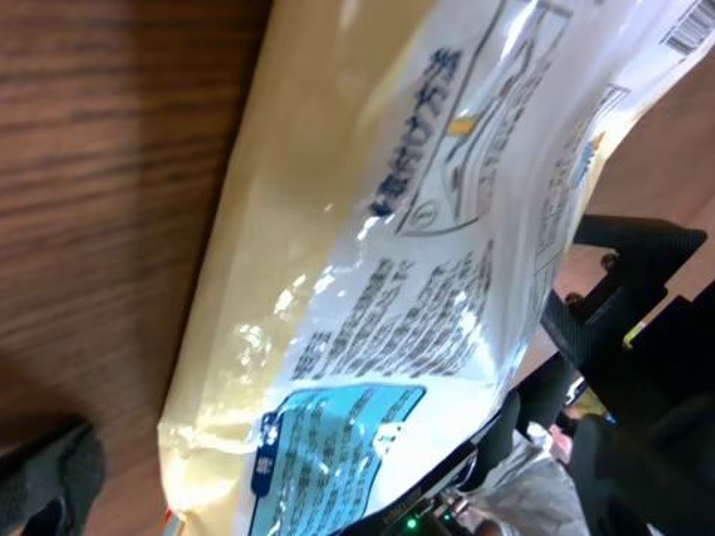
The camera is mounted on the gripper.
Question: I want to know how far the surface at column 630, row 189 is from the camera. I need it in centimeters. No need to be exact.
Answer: Roughly 27 centimeters.

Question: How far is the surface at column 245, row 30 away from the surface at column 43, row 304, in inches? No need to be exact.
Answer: Looks like 2 inches.

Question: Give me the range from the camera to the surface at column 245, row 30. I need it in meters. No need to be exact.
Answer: Its depth is about 0.06 meters.

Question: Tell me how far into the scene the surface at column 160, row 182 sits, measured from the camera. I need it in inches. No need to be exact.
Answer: It's about 3 inches away.

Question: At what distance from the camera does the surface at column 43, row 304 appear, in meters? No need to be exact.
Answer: Looks like 0.07 meters.

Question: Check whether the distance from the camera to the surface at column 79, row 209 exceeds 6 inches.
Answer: Nope

